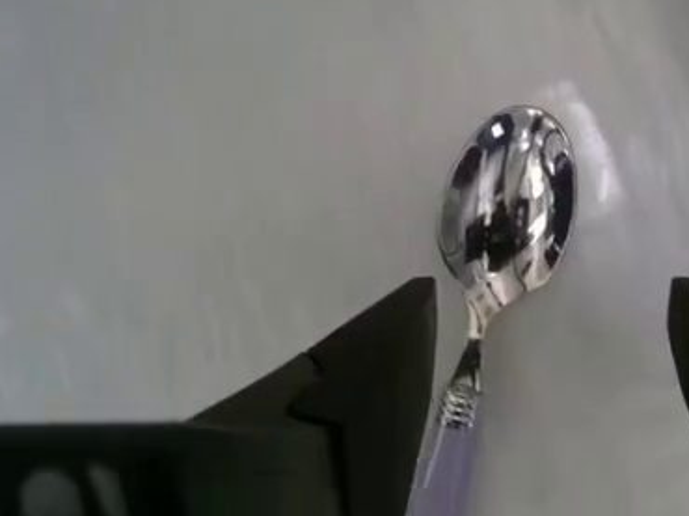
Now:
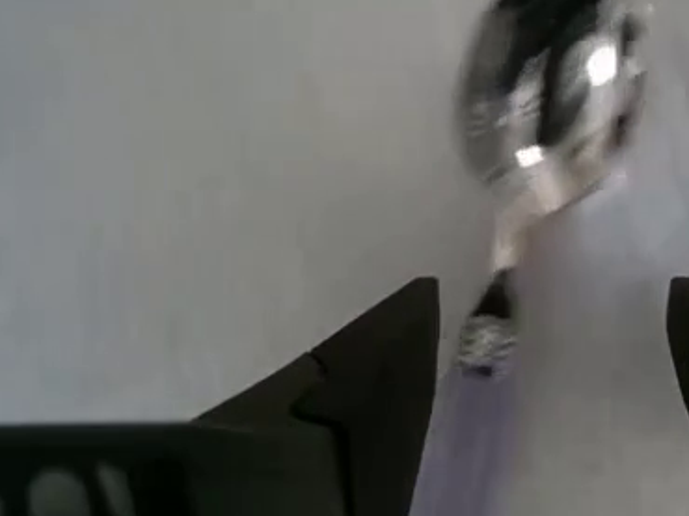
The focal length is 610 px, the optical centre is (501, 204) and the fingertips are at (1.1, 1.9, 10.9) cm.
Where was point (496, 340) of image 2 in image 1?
[468, 401]
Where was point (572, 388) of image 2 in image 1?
[533, 434]
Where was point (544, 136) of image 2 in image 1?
[501, 258]
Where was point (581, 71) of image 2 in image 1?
[529, 206]
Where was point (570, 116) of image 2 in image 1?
[520, 245]
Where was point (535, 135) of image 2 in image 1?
[494, 257]
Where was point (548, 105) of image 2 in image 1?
[504, 229]
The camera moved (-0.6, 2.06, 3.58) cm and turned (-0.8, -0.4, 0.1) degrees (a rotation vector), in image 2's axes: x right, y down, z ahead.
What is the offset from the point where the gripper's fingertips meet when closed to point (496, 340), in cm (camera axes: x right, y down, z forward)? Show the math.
Match in image 1: (468, 401)
Lens distortion: small
Corrected for the turn = (468, 401) rotated by (0.8, 0.4, -0.1) degrees = (473, 392)
Shift in y = 392 - 340 = 52 px
Pixels from centre = 392 - 204 = 188 px
Depth = (focal length * move down - pixels from centre * move ahead) / shift = (610 * 2.06 - 188 * 3.58) / 52 = (1256.6 - 673.04) / 52 = 583.56 / 52 = 11.2 cm
Right of the camera = (x - centre x) * depth / focal length = (496 - 501) * 11.2 / 610 = -0.1 cm
Down from the camera = (y - centre y) * depth / focal length = (340 - 204) * 11.2 / 610 = 2.5 cm
From the fingertips = (right, down, depth) - fingertips = (-0.1, 2.5, 11.2) - (1.1, 1.9, 10.9) = (-1.2, 0.6, 0.3) cm
Between the fingers? yes
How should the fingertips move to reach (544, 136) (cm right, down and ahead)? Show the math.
Match in image 1: (501, 258)
Lens distortion: small
Corrected for the turn = (501, 258) rotated by (0.8, 0.4, -0.1) degrees = (505, 249)
Shift in y = 249 - 136 = 113 px
Pixels from centre = 249 - 204 = 45 px
Depth = (focal length * move down - pixels from centre * move ahead) / shift = (610 * 2.06 - 45 * 3.58) / 113 = (1256.6 - 161.1) / 113 = 1095.5 / 113 = 9.7 cm
Right of the camera = (x - centre x) * depth / focal length = (544 - 501) * 9.7 / 610 = 0.7 cm
Down from the camera = (y - centre y) * depth / focal length = (136 - 204) * 9.7 / 610 = -1.1 cm
From the fingertips = (right, down, depth) - fingertips = (0.7, -1.1, 9.7) - (1.1, 1.9, 10.9) = (-0.4, -3.0, -1.2) cm
Between the fingers? no
